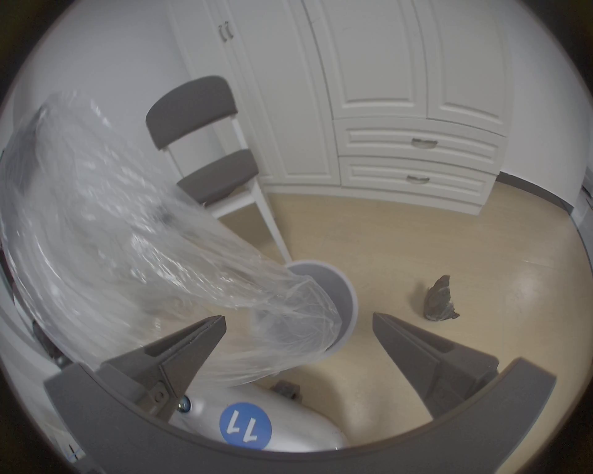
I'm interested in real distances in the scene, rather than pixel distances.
<question>need distance point column 304, row 193 to point column 302, row 191</question>
<answer>~1.9 cm</answer>
<question>Camera-to-point column 281, row 150 range?</question>
<answer>~84.8 cm</answer>
<question>Depth estimate for point column 304, row 193, please.</question>
<answer>~104.8 cm</answer>
